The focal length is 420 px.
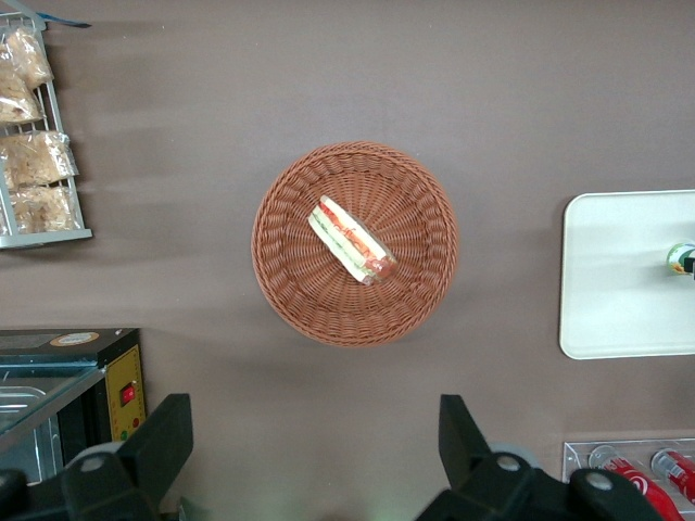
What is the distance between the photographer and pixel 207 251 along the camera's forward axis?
2.038ft

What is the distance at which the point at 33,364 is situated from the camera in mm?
519

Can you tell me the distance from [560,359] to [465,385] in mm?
154

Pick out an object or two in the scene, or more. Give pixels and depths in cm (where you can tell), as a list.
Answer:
- bottle [681,258]
- tray [619,271]: 63.4 cm

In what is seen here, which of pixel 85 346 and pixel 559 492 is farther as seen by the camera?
pixel 85 346

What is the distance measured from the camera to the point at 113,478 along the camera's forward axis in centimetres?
9.4

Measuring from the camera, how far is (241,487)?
2.220 ft

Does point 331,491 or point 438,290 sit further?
point 331,491

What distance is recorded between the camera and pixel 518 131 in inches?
23.66

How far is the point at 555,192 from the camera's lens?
2.017 feet

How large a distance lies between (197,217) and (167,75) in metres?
0.198

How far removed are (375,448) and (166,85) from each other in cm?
62.5

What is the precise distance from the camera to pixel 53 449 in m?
0.508

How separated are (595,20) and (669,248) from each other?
346 mm

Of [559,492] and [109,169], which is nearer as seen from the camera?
[559,492]

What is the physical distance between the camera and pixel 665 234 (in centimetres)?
62.6

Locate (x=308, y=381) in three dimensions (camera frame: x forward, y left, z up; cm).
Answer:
(65.2, 6.4, -17.9)

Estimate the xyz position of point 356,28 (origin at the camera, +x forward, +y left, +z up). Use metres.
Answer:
(0.577, -0.009, 0.327)
